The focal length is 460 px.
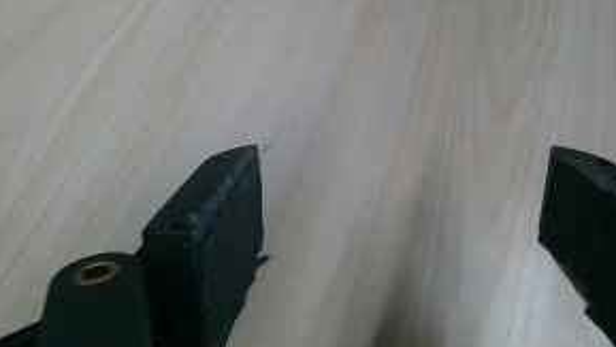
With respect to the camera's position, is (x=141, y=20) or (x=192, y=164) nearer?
(x=192, y=164)

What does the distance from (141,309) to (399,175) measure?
0.112 metres

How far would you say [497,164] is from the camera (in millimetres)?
162

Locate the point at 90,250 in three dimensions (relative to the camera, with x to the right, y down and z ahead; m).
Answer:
(-0.067, 0.024, 0.154)

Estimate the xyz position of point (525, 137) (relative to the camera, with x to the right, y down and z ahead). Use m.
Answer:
(0.082, -0.014, 0.167)

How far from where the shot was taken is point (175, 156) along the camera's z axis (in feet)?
0.552

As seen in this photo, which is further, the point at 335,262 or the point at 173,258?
the point at 335,262

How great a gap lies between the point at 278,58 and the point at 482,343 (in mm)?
128

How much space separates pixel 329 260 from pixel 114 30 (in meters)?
0.132

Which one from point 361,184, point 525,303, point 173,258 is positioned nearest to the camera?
point 173,258

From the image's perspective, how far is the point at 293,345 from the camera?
137mm

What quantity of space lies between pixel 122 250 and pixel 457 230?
0.107 meters

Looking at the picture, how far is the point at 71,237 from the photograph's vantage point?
156 mm

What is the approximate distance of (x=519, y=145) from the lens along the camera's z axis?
0.541ft

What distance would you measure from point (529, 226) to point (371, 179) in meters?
0.056

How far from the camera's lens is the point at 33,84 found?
185mm

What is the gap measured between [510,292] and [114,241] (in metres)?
0.126

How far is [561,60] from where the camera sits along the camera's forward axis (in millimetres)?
184

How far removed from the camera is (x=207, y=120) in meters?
0.175

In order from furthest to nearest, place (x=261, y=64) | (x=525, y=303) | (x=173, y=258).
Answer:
(x=261, y=64) → (x=525, y=303) → (x=173, y=258)

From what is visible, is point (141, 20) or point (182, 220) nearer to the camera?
point (182, 220)

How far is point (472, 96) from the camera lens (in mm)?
176

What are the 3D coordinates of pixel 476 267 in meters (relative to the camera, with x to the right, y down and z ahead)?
(0.054, 0.030, 0.145)
